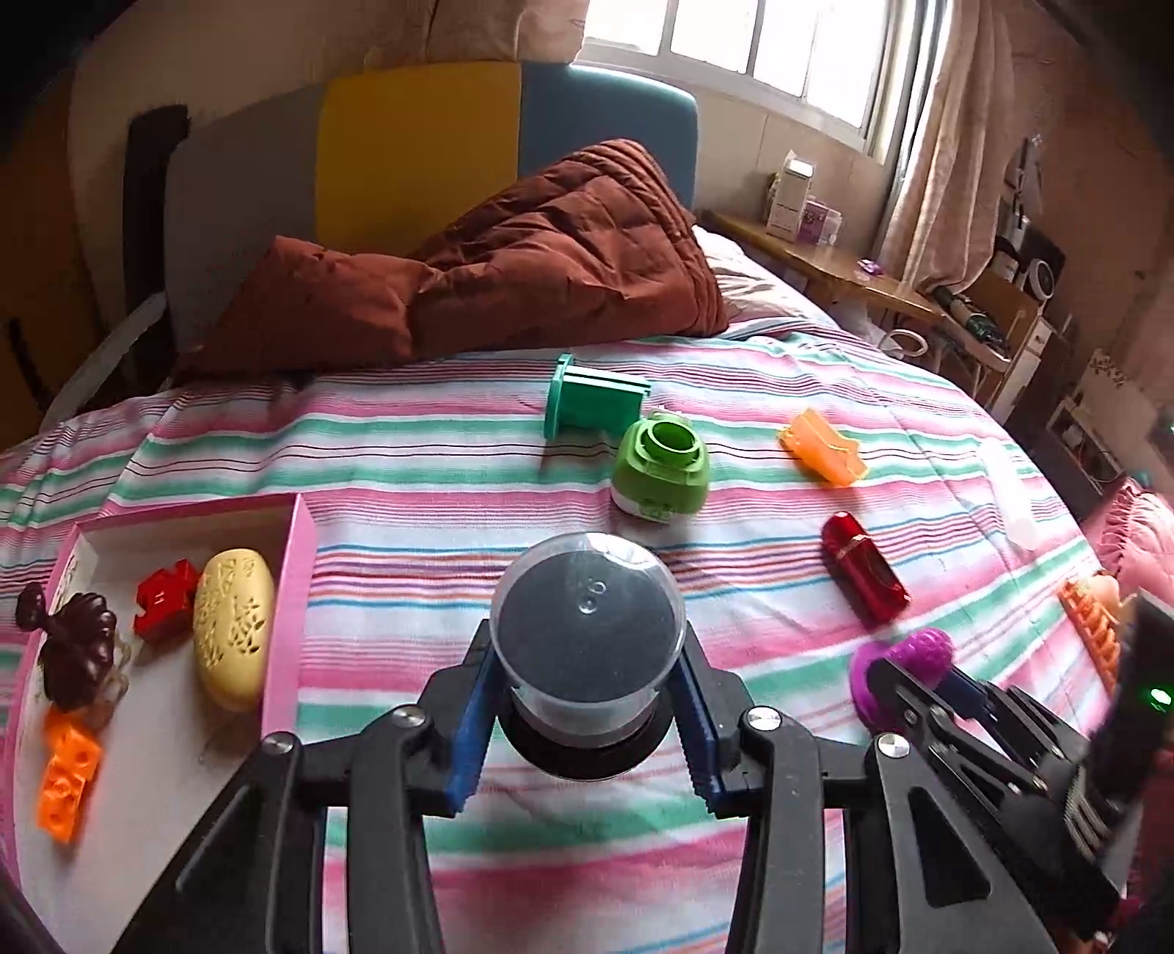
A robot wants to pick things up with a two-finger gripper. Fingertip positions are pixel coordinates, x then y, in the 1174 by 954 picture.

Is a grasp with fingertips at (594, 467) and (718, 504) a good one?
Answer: Yes

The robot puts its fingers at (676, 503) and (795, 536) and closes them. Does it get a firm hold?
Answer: No

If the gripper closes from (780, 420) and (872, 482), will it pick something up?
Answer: Yes

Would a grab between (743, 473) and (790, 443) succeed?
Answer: No

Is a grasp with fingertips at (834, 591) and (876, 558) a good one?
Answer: Yes

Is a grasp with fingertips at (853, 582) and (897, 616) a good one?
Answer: No

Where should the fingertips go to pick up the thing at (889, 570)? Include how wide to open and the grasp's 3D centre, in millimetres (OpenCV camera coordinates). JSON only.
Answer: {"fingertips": [[813, 522], [902, 628]], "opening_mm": 86, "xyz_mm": [162, 36, 227]}

